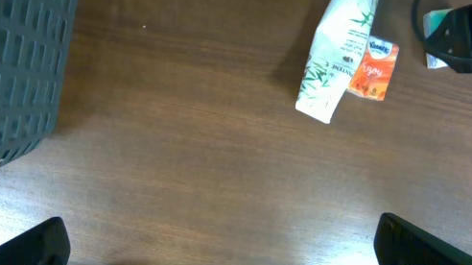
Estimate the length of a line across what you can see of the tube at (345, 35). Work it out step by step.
Physical size ≈ 6.4 cm
Opposite edges: (317, 26), (366, 42)
Apparent size = √((366 − 317)² + (42 − 26)²) = 52 px
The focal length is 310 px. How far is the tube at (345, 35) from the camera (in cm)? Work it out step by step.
Depth = focal length × physical size ÷ apparent size = 310 × 6.4 ÷ 52 = 38.2 cm
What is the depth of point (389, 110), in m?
0.430
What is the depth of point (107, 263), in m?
0.423
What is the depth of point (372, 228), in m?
0.437
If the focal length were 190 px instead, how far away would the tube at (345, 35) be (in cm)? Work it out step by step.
Depth = focal length × physical size ÷ apparent size = 190 × 6.4 ÷ 52 = 23.4 cm
